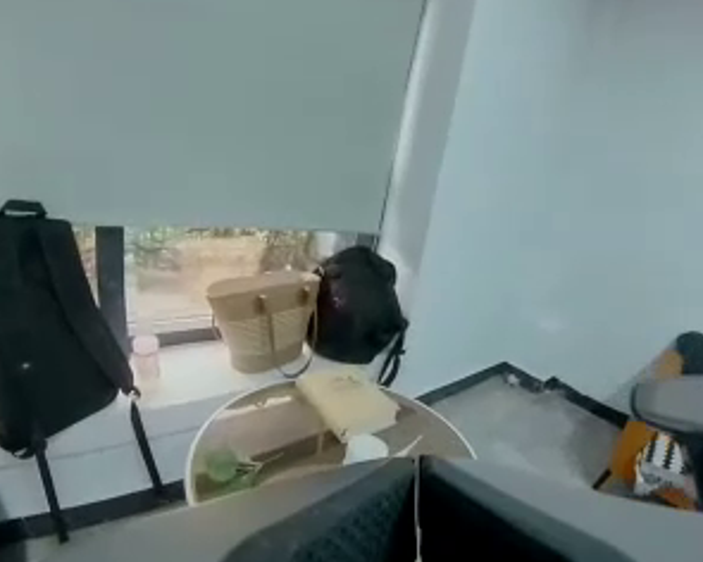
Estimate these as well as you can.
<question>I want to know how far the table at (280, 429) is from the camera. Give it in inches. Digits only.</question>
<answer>32.7</answer>
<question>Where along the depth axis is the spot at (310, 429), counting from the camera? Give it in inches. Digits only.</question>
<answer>33.1</answer>
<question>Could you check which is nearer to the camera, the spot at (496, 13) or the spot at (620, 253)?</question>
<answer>spot at (496, 13)</answer>
